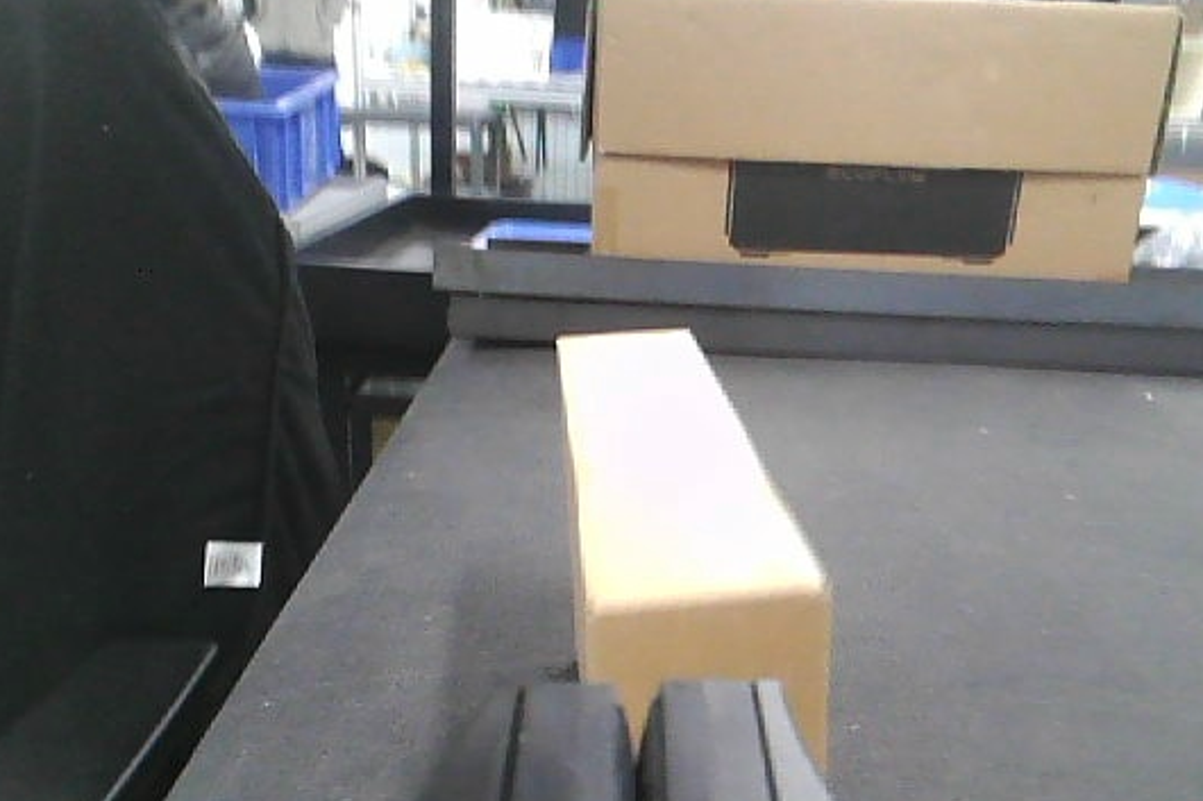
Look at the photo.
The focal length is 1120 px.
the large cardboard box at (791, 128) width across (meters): 0.21
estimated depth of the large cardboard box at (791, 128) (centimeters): 91
